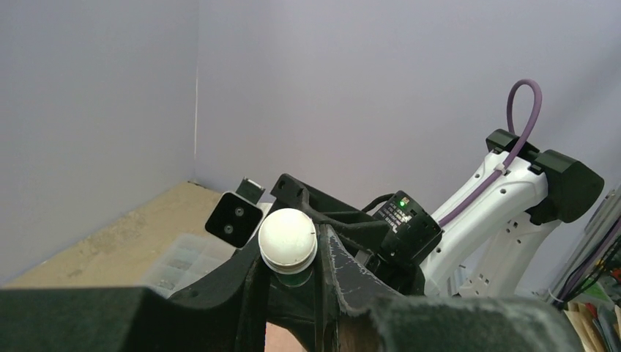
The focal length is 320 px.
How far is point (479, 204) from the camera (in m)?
0.35
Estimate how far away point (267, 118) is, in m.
0.84
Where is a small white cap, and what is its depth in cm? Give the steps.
Location: (288, 237)
Edges: (287, 208), (287, 273)
Apparent size = 273 - 208 = 65 px
True size ≈ 2.1 cm
Distance = focal length × true size / apparent size = 320 × 2.1 / 65 = 10.3 cm
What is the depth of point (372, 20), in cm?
67.3
